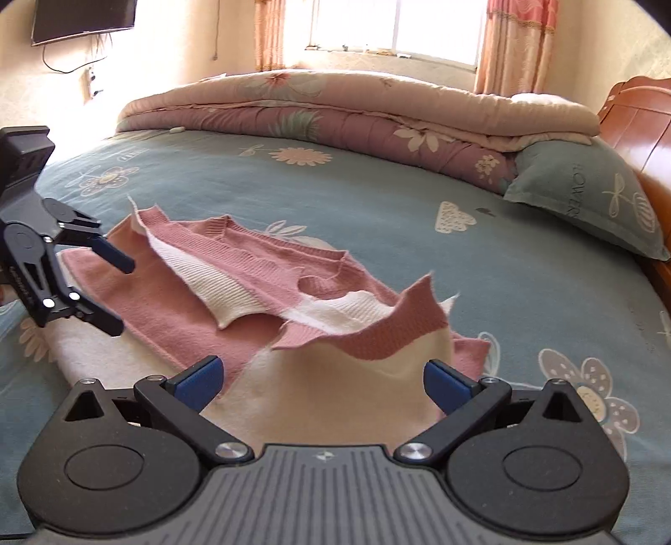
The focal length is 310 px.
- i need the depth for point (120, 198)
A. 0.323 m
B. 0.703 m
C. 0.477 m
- C
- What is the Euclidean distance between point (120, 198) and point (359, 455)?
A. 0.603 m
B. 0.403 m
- A
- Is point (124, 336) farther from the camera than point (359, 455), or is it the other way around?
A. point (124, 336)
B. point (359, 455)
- A
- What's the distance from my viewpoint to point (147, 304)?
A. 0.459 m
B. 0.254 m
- B
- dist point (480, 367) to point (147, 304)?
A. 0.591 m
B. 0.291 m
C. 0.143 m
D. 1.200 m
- B
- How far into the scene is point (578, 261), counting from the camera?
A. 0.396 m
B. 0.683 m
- A
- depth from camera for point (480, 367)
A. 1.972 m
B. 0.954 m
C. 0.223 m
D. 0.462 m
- C
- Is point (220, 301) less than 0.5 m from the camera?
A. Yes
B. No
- A
